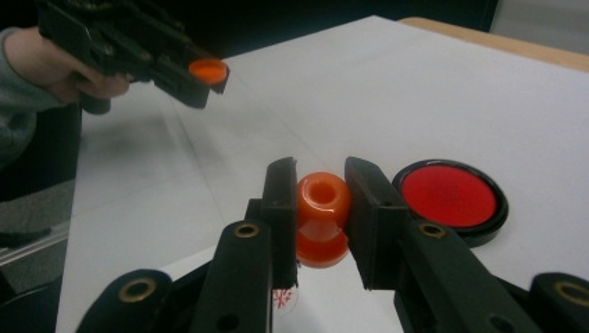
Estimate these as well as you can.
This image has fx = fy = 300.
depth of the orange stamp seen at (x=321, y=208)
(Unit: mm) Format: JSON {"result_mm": 82}
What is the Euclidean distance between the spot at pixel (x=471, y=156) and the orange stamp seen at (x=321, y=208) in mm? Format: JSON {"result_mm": 206}
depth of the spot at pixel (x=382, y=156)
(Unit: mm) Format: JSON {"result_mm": 251}
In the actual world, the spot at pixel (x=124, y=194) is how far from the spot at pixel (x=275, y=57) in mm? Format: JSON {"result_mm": 292}
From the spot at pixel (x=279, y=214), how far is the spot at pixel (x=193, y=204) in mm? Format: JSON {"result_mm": 183}
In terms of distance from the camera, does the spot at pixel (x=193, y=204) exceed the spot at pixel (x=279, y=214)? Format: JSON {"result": true}
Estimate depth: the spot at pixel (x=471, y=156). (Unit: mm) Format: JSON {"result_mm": 237}
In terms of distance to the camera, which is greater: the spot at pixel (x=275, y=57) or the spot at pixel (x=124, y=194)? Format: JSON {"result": "spot at pixel (x=275, y=57)"}
